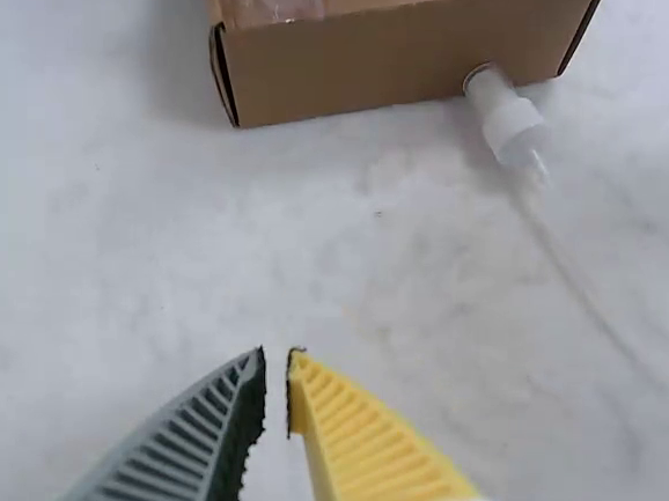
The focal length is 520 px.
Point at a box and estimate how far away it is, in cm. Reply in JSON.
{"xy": [397, 54], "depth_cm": 21.9}
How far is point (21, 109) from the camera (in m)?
0.255
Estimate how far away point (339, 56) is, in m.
0.212
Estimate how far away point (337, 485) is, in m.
0.089
